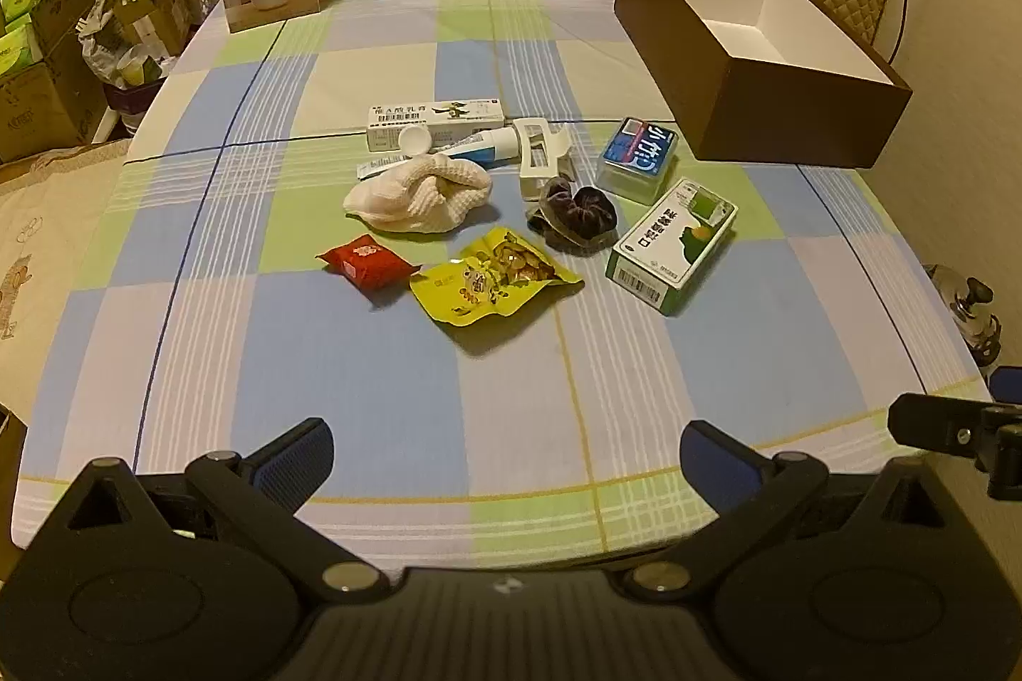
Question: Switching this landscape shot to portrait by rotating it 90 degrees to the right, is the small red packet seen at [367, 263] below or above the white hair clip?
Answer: above

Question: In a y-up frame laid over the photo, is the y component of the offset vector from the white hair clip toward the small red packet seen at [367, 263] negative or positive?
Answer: negative

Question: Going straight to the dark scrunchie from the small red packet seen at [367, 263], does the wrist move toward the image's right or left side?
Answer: right

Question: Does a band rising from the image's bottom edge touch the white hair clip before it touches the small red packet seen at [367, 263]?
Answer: no

